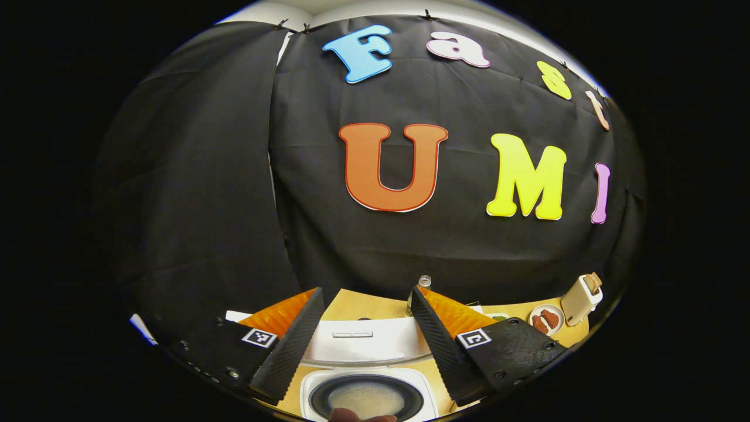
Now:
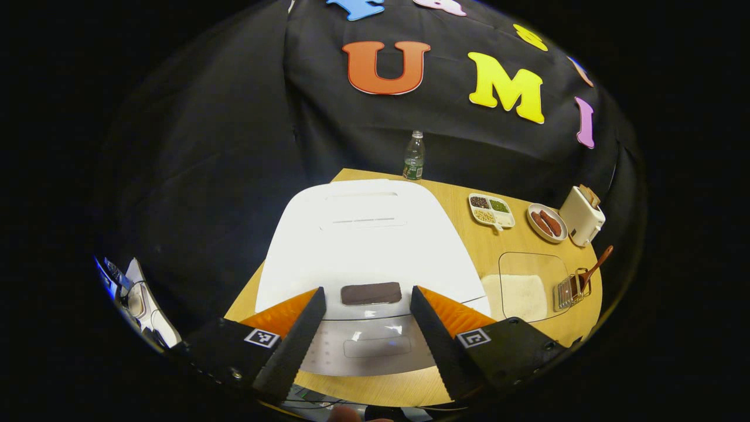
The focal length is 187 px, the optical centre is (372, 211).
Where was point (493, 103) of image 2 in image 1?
[512, 210]
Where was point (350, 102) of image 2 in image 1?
[348, 217]
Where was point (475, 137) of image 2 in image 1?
[487, 255]
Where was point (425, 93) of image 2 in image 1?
[435, 207]
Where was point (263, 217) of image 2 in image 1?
hidden
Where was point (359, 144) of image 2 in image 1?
[358, 270]
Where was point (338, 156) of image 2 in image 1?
[336, 277]
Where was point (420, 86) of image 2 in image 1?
[432, 199]
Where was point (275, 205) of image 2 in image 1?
hidden
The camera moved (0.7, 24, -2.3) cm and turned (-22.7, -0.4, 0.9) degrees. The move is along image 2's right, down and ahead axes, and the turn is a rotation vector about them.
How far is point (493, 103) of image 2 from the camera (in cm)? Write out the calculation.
Match in image 1: (512, 210)
Lens distortion: too large to triangulate
Depth by eye: about 42.7 cm
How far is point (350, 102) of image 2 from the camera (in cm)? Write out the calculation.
Match in image 1: (348, 217)
Lens distortion: too large to triangulate
Depth by eye: about 54.9 cm
